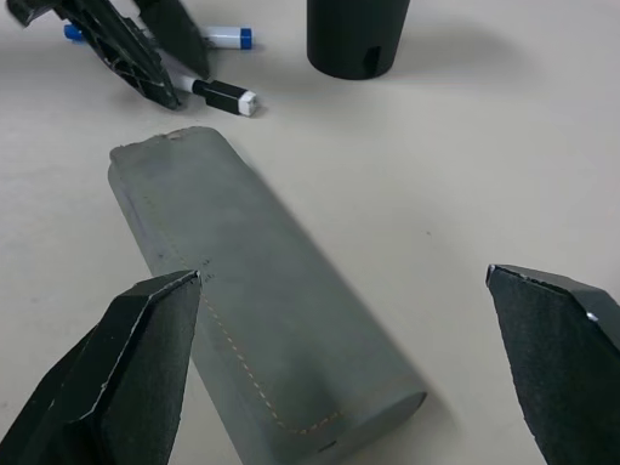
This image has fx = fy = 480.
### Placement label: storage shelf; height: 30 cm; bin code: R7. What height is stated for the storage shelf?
The stated height for the storage shelf is 30 cm.

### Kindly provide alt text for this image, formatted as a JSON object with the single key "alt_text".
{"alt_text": "Grey stitched case on a pale tabletop, seen between dark gripper fingers, with markers and a black cylindrical object behind it."}

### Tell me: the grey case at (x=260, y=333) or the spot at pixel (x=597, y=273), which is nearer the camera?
The nearer one is the grey case at (x=260, y=333).

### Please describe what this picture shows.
A grey, elongated case with orange stitching lies on a pale surface between dark gripper fingers, with markers, another dark mechanical object and the lower part of a black cylindrical object near the top of the view.

